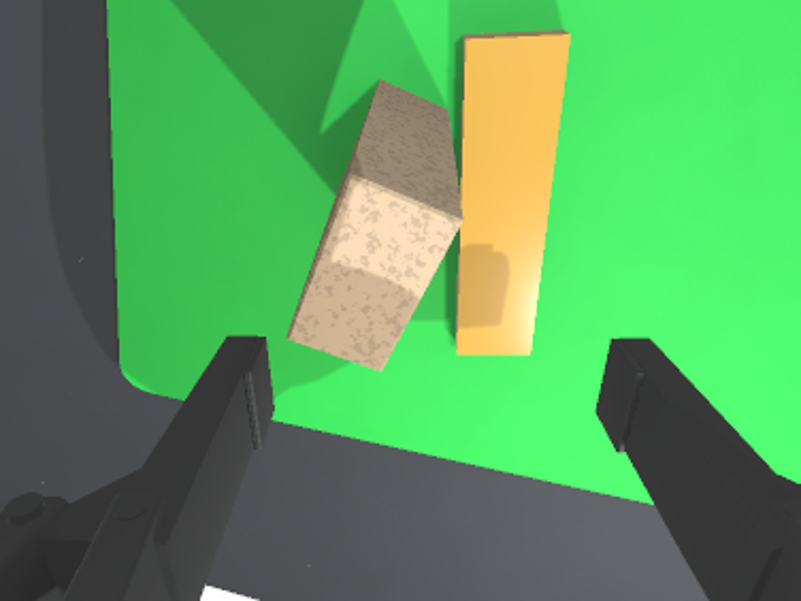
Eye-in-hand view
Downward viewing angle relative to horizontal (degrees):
57
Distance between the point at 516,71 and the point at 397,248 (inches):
4
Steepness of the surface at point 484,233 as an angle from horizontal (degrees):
0
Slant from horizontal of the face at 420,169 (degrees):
90
